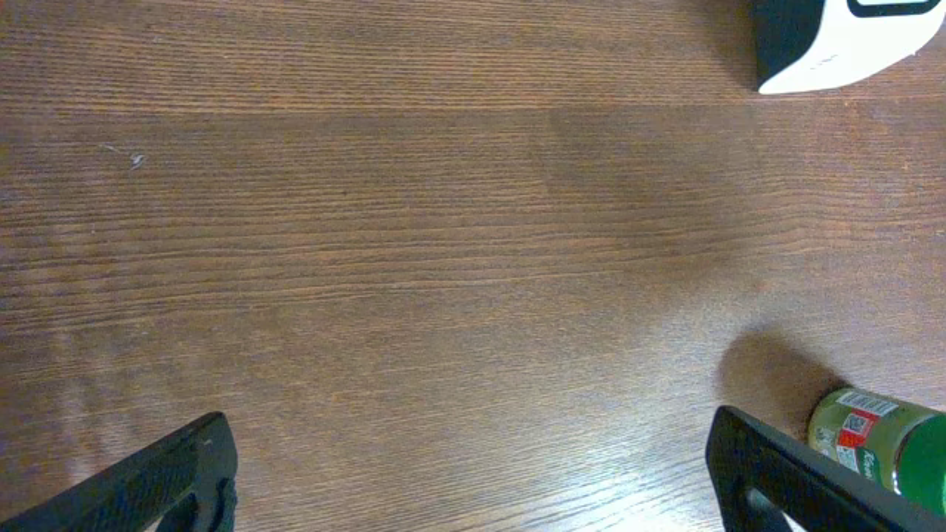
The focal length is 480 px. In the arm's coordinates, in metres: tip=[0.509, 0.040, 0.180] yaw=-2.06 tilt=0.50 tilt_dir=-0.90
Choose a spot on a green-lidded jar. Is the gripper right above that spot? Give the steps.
Green-lidded jar: pixel (878, 433)
Where the gripper would land: (401, 325)
Error right in the picture ~ 0.294 m
Error up in the picture ~ -0.068 m
Picture right, in the arm's axes = (cos(yaw), sin(yaw)) = (cos(-2.06), sin(-2.06)) = (-0.470, -0.883)
Picture up, in the arm's axes = (-sin(yaw), cos(yaw)) = (0.883, -0.470)
Move = error right * picture right + error up * picture up = 0.294 * (-0.470, -0.883) + (-0.068) * (0.883, -0.470) = (-0.198, -0.228) m
Target = tip + move = (0.509, 0.040) + (-0.198, -0.228) = (0.311, -0.188) m
Length of the move = sqrt((-0.198)**2 + (-0.228)**2) = 0.302 m
Lined up (within 0.02 m)? 0.302 >= 0.02, so no
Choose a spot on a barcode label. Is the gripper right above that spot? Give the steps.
Barcode label: pixel (852, 399)
Where the gripper would land: (401, 325)
Error right in the picture ~ 0.309 m
Error up in the picture ~ -0.055 m
Picture right, in the arm's axes = (cos(yaw), sin(yaw)) = (cos(-2.06), sin(-2.06)) = (-0.470, -0.883)
Picture up, in the arm's axes = (-sin(yaw), cos(yaw)) = (0.883, -0.470)
Move = error right * picture right + error up * picture up = 0.309 * (-0.470, -0.883) + (-0.055) * (0.883, -0.470) = (-0.194, -0.247) m
Target = tip + move = (0.509, 0.040) + (-0.194, -0.247) = (0.315, -0.207) m
Length of the move = sqrt((-0.194)**2 + (-0.247)**2) = 0.314 m
Lined up (within 0.02 m)? 0.314 >= 0.02, so no
